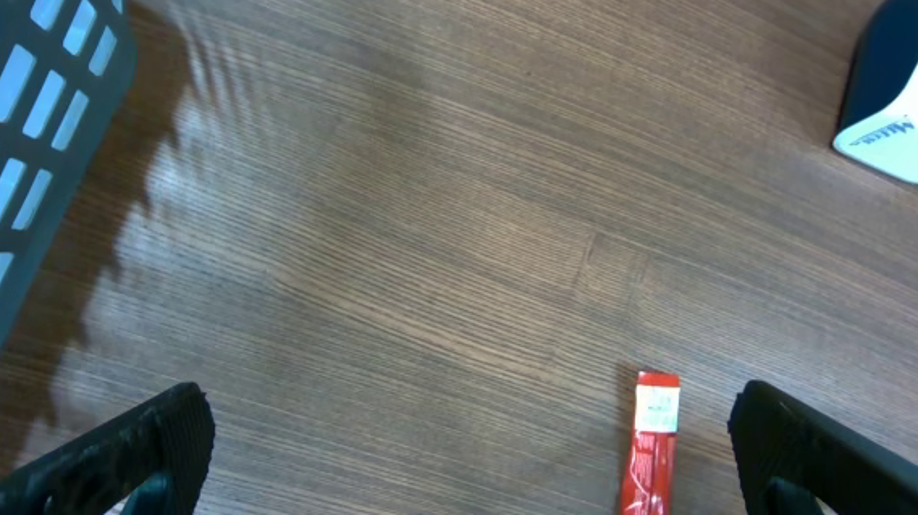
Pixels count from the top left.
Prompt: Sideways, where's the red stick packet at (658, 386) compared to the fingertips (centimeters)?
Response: 11.0 centimeters to the right to line up with the red stick packet at (658, 386).

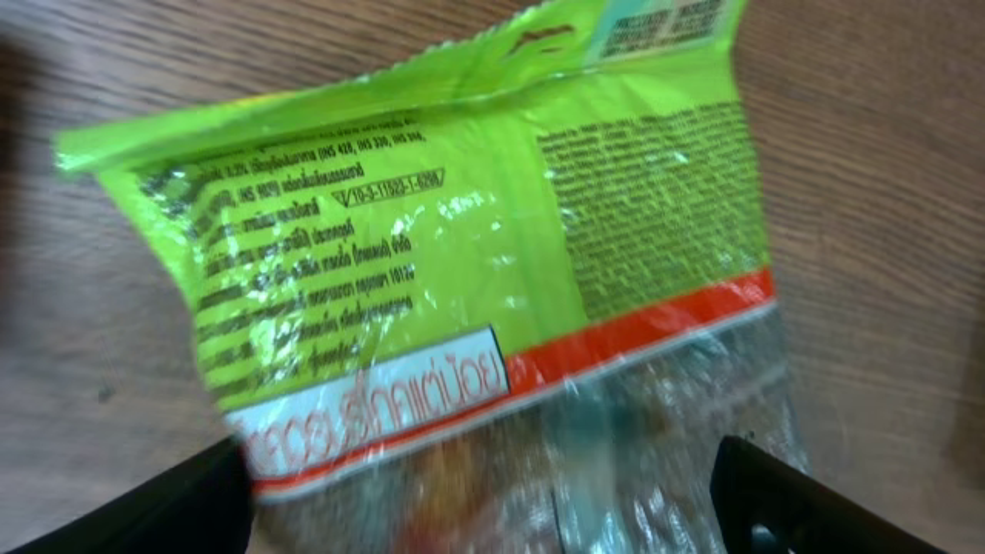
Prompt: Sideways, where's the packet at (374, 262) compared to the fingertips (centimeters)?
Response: 2.5 centimeters to the left to line up with the packet at (374, 262).

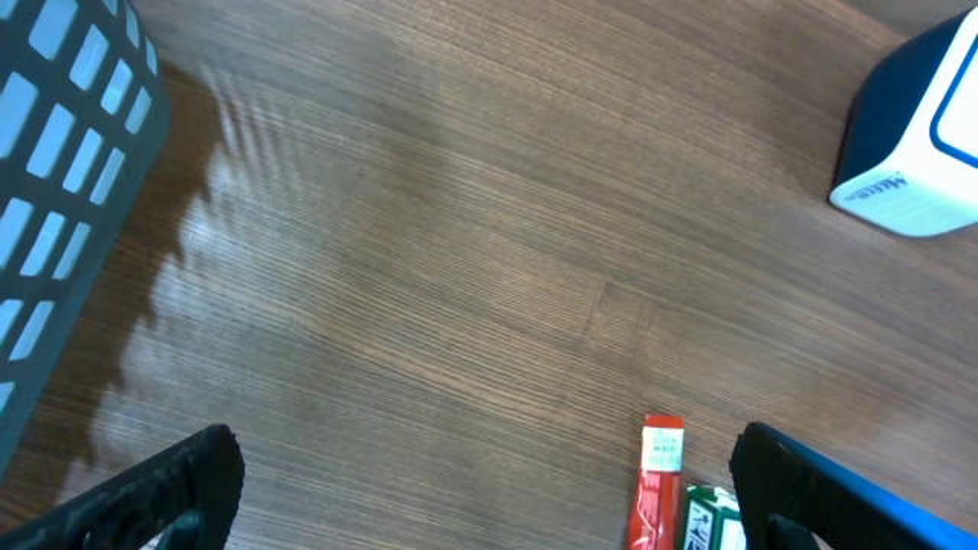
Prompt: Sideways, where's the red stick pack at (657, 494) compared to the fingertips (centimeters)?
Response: 10.2 centimeters to the right to line up with the red stick pack at (657, 494).

